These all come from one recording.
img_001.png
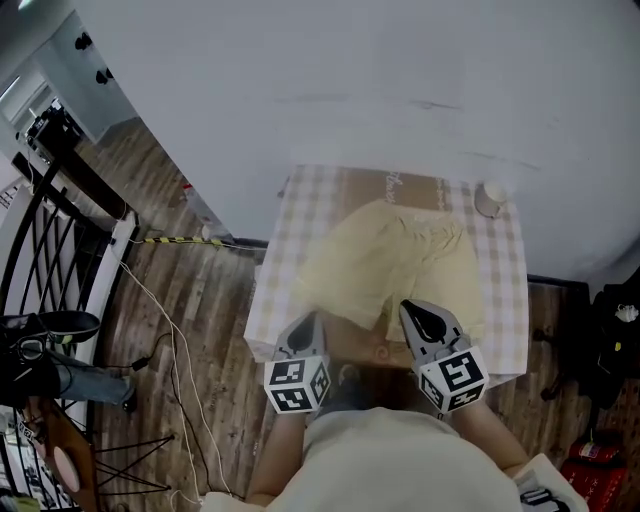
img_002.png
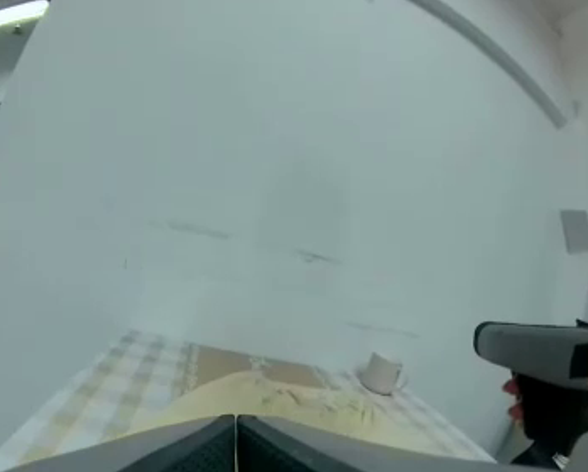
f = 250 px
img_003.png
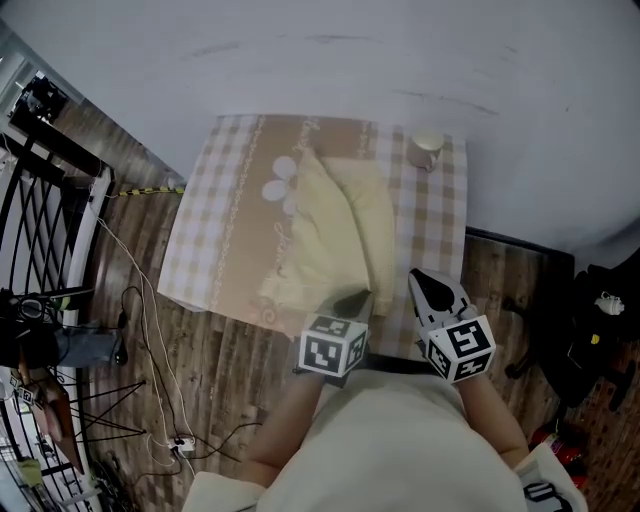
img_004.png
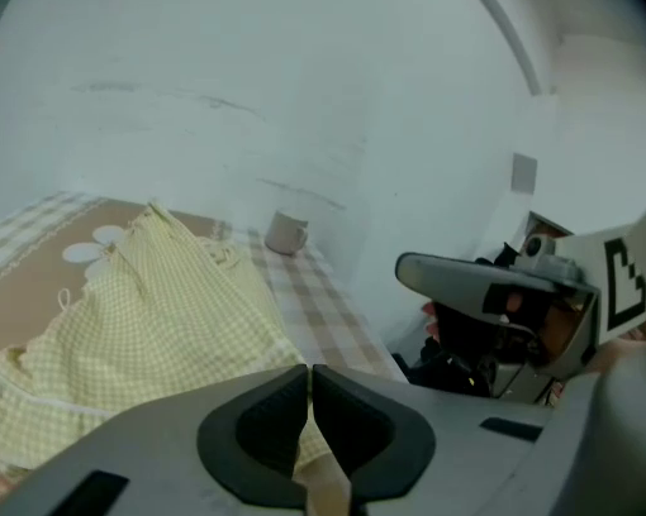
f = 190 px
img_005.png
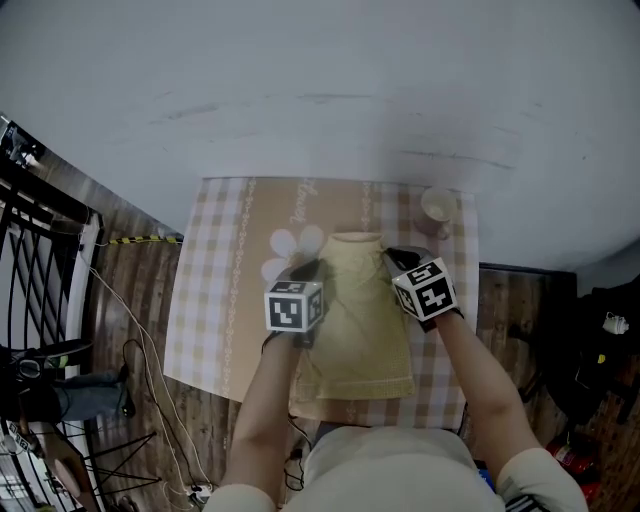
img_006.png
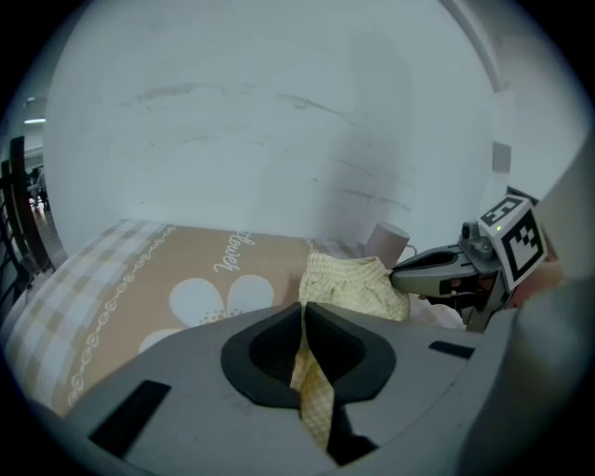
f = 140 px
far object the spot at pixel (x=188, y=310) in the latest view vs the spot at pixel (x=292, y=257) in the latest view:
The spot at pixel (x=292, y=257) in the latest view
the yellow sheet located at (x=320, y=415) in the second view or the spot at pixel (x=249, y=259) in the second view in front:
The yellow sheet located at (x=320, y=415) in the second view
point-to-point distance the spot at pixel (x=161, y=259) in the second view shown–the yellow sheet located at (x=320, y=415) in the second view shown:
48.6 centimeters
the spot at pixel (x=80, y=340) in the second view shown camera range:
46.5 centimeters
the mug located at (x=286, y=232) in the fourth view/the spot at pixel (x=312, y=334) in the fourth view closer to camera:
The spot at pixel (x=312, y=334) in the fourth view
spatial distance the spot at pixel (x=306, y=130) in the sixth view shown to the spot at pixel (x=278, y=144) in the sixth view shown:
6.1 centimeters
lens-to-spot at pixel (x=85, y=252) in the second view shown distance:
49.3 centimeters
